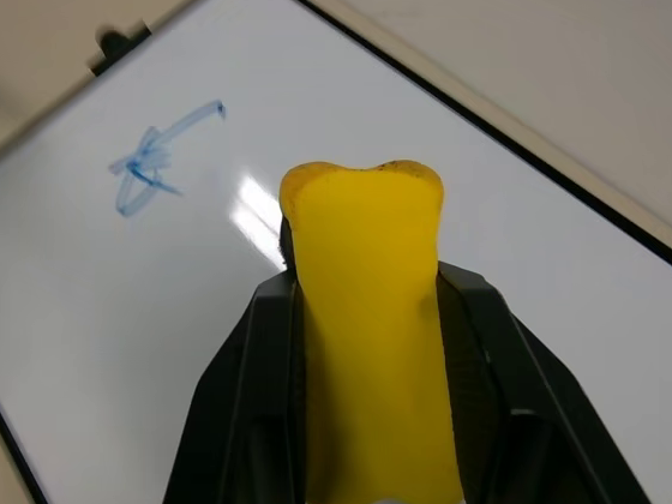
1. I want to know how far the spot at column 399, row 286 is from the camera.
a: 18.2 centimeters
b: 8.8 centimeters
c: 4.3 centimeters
b: 8.8 centimeters
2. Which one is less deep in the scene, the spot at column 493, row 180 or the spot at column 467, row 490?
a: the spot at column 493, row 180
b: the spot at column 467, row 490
b: the spot at column 467, row 490
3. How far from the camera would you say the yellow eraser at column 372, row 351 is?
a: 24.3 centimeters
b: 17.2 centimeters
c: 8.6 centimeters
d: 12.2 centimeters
c: 8.6 centimeters
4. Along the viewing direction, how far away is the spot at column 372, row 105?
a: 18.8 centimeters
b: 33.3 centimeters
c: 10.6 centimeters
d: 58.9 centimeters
a: 18.8 centimeters
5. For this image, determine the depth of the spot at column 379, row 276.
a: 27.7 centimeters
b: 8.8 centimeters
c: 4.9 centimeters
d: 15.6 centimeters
b: 8.8 centimeters
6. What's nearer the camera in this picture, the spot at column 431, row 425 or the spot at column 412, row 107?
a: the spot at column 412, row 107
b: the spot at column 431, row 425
b: the spot at column 431, row 425
